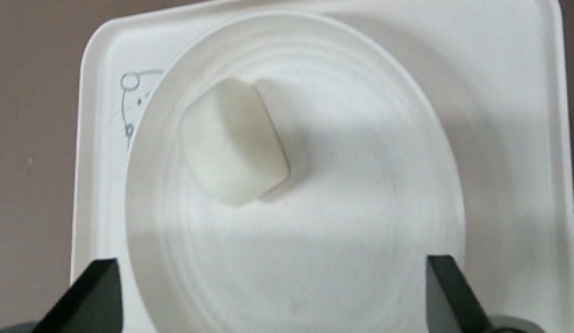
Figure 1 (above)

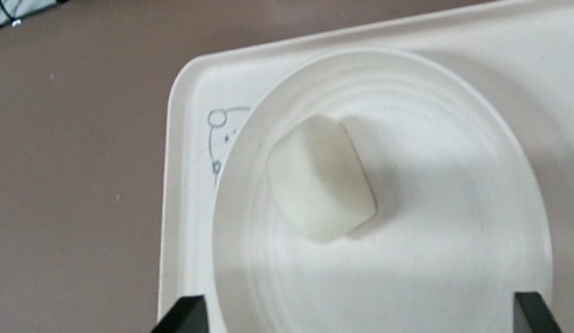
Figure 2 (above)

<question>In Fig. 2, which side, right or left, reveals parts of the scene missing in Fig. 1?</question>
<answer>left</answer>
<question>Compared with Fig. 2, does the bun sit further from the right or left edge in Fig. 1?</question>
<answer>right</answer>
